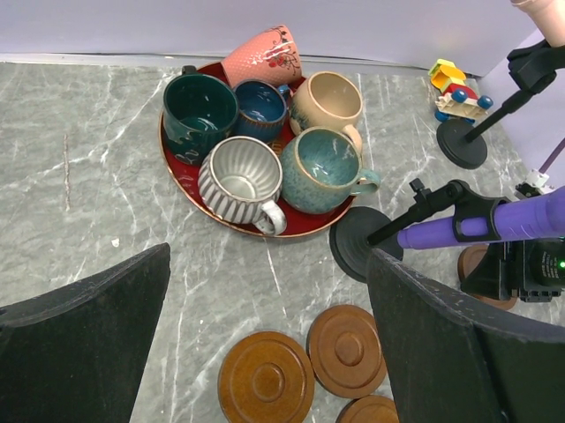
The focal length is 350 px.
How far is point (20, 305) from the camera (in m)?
0.084
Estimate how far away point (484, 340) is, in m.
0.062
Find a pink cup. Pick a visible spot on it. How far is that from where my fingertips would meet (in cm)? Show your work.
Where the fingertips would meet: at (267, 254), depth ≈ 14.9 cm
Pink cup: at (269, 59), depth ≈ 47.9 cm
Forward = object depth - fingertip depth = 47.9 - 14.9 = 33.0 cm
Right of the fingertips ≈ -1.0 cm
Down from the fingertips ≈ -23.3 cm
Total distance = √(forward² + right² + down²) = √(33.0² + (-1.0)² + (-23.3)²) = 40.4 cm
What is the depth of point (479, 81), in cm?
82.1
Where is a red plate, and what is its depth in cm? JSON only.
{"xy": [301, 224], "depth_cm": 47.4}
